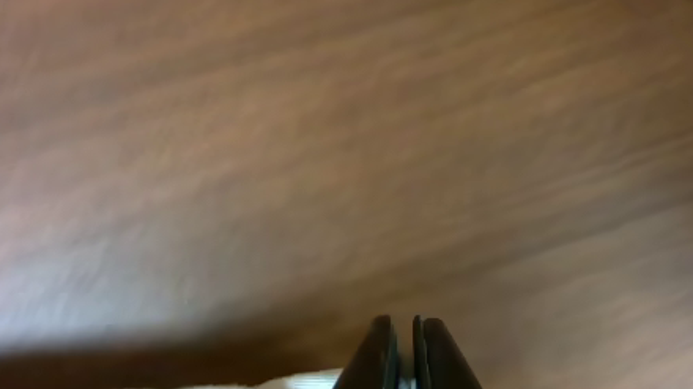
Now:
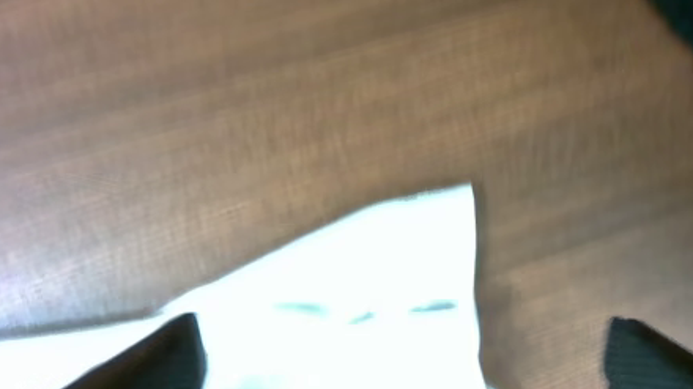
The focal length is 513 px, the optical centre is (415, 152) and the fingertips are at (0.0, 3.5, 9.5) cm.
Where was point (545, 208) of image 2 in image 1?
[582, 188]
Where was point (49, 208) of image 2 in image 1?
[80, 187]
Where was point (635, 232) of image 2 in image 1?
[677, 211]
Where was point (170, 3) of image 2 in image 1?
out of view
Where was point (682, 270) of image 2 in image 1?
out of view
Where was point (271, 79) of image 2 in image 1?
[302, 57]
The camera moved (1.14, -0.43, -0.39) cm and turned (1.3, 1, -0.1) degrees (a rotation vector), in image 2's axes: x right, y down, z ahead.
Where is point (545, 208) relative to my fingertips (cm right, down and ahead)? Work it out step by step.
Match in image 1: (582, 188)
Lens distortion: small
With the camera's turn undone = (582, 188) rotated by (-1.3, -1, 0.1) degrees = (572, 200)
Shift in x = 572 - 545 = 27 px
Pixels from centre = 572 - 415 = 157 px
Depth = (focal length × move right - pixels from centre × move ahead) / shift = (513 × 1.14 - 157 × (-0.39)) / 27 = (584.82 - (-61.23)) / 27 = 646.05 / 27 = 23.9 cm
Right of the camera = (x - centre x) × depth / focal length = (545 - 415) × 23.9 / 513 = 6.1 cm
Down from the camera = (y - centre y) × depth / focal length = (208 - 152) × 23.9 / 513 = 2.6 cm
From the fingertips = (right, down, depth) - fingertips = (6.1, 2.6, 23.9) - (0.0, 3.5, 9.5) = (6.1, -0.9, 14.4) cm
Between the fingers? no
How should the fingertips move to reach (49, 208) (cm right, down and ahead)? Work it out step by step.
Match in image 1: (80, 187)
Lens distortion: small, but there's too little parallax to triangulate reliably
Depth ≈ 23.0 cm
Right of the camera ≈ -16.6 cm
Down from the camera ≈ 2.5 cm
From the fingertips = (right, down, depth) - fingertips = (-16.6, 2.5, 23.0) - (0.0, 3.5, 9.5) = (-16.6, -1.0, 13.5) cm
Between the fingers? no
